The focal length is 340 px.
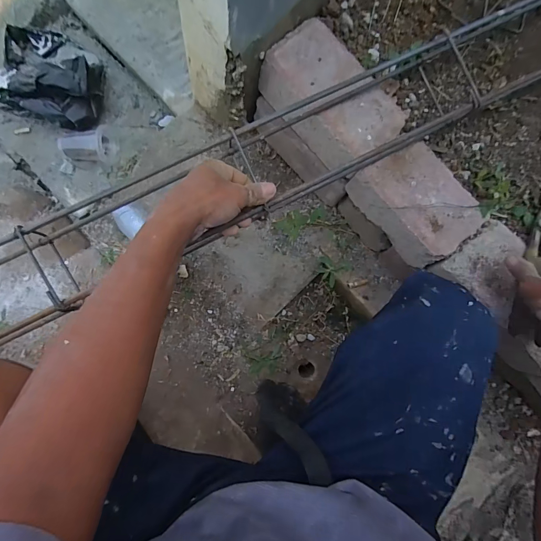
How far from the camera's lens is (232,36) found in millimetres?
397

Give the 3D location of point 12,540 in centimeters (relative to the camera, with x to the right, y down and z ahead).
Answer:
(-13.9, 14.6, 18.5)

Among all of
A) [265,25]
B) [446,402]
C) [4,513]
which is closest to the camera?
[4,513]

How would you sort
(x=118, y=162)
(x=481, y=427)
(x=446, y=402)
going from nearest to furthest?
1. (x=446, y=402)
2. (x=481, y=427)
3. (x=118, y=162)

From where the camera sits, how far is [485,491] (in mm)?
560

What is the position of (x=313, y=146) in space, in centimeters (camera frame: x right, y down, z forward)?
(6.7, -19.2, 53.2)

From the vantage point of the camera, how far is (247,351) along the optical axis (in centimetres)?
64.7

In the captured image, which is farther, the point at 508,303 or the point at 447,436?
the point at 508,303

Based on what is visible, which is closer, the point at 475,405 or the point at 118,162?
the point at 475,405

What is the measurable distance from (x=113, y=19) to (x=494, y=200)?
0.754m

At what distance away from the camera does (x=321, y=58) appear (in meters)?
0.480

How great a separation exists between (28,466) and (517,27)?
77.0cm

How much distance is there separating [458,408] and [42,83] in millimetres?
813

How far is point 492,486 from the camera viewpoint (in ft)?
1.845

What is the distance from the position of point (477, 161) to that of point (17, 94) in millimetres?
807

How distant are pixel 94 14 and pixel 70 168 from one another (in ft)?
0.985

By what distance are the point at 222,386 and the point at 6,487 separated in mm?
453

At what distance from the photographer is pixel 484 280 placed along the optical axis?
0.468m

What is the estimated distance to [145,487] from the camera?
0.348 m

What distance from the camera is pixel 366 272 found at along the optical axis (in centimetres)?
62.1

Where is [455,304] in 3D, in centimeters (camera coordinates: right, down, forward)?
(18.9, 3.5, 35.1)

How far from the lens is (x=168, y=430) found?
24.24 inches

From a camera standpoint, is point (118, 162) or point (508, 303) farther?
point (118, 162)
